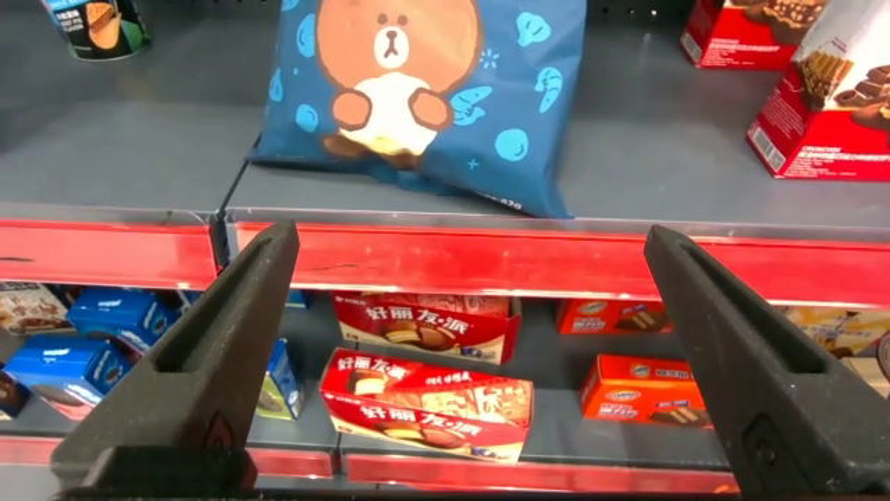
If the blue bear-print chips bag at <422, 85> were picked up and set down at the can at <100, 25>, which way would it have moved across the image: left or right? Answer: Left.
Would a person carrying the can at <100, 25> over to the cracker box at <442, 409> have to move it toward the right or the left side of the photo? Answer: Right.
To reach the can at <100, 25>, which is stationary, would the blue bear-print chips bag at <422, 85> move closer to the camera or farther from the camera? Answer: Farther.
